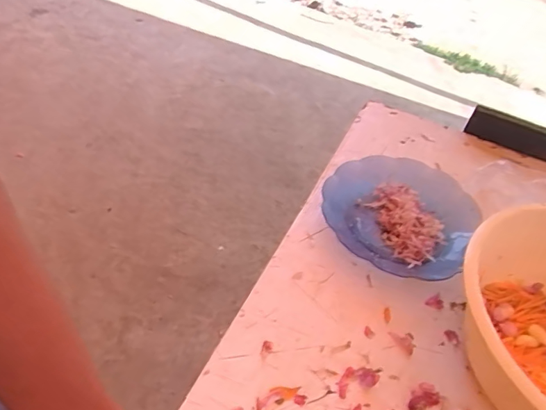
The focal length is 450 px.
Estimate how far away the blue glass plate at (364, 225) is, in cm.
52.4
